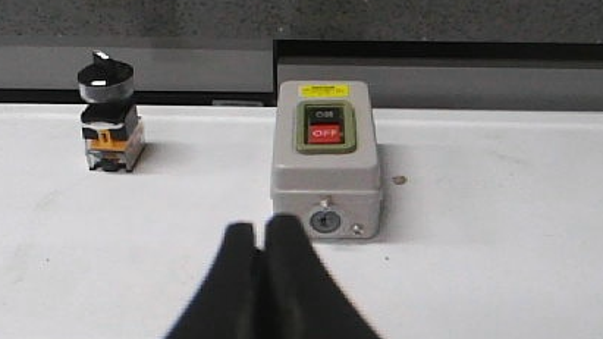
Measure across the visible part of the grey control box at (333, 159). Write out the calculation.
Actual span ≈ 5.5 cm
Endpoints: (273, 159), (377, 159)
Span in the image = 377 − 273 = 104 px
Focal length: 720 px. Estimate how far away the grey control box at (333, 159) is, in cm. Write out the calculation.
Distance from the camera = focal length × actual span ÷ span in the image = 720 × 5.5 ÷ 104 = 38.1 cm
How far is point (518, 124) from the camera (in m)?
0.50
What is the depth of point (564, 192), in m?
0.43
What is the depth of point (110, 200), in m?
0.44
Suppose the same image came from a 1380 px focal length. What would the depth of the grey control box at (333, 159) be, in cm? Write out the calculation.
Distance from the camera = focal length × actual span ÷ span in the image = 1380 × 5.5 ÷ 104 = 73.0 cm
